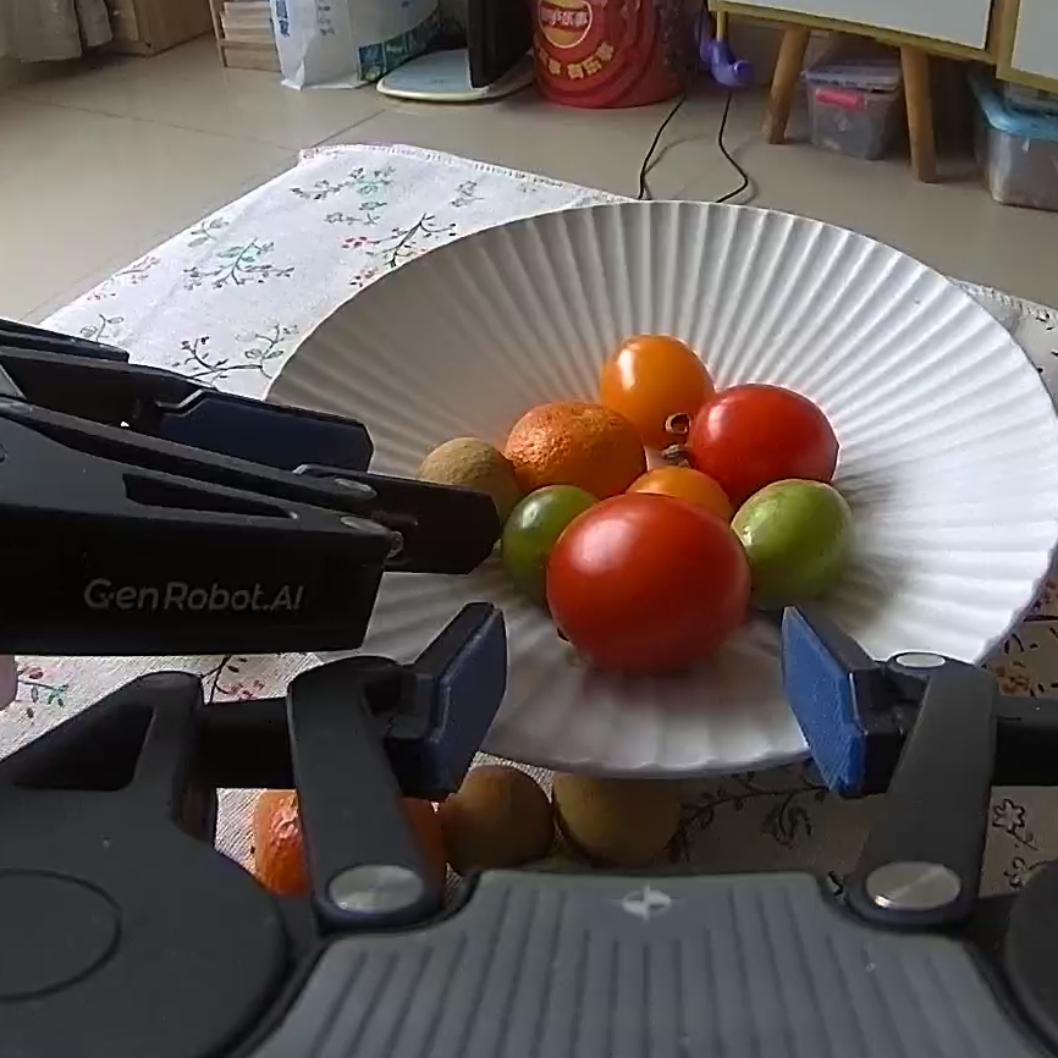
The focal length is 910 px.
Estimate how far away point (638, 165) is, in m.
1.182
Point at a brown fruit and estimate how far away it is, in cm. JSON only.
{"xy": [497, 824], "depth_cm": 16.5}
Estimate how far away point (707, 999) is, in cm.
4.6
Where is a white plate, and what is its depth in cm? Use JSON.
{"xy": [511, 317], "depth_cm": 28.6}
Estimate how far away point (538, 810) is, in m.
0.169
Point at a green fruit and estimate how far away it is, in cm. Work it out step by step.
Position in the image: (517, 549)
Endpoints: (513, 582), (565, 485)
Apparent size = sqrt((565 - 513)**2 + (582 - 485)**2) = 110 px
Actual size ~ 2.5 cm
Distance = focal length * actual size / apparent size = 910 * 2.5 / 110 = 20.7 cm
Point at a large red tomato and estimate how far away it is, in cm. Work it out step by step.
Position in the image: (646, 576)
Endpoints: (546, 583), (749, 583)
Apparent size = 749 - 546 = 203 px
Actual size ~ 3.9 cm
Distance = focal length * actual size / apparent size = 910 * 3.9 / 203 = 17.5 cm
